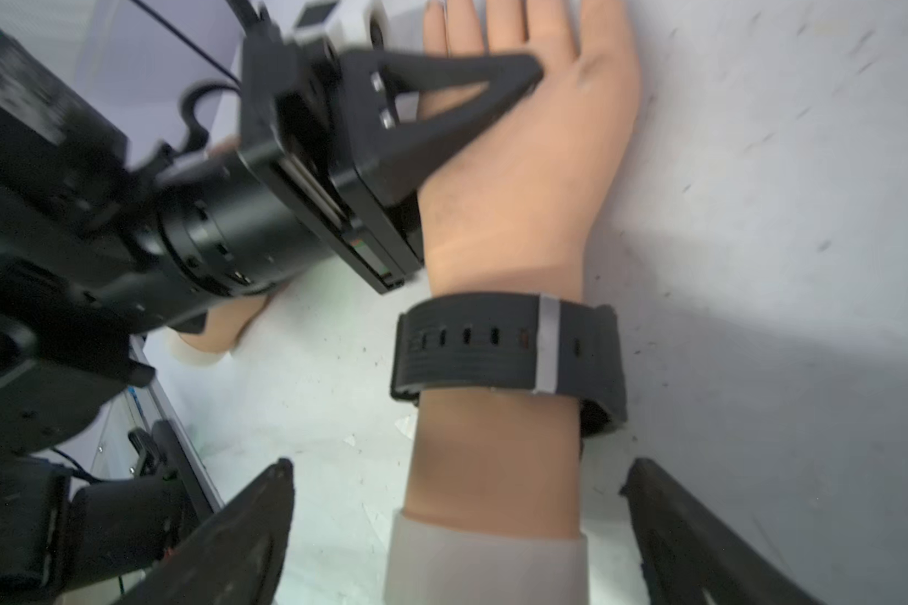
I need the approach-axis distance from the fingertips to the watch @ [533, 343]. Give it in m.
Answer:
0.012
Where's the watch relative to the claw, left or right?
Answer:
right
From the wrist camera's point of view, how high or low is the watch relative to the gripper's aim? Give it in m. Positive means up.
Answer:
+0.032
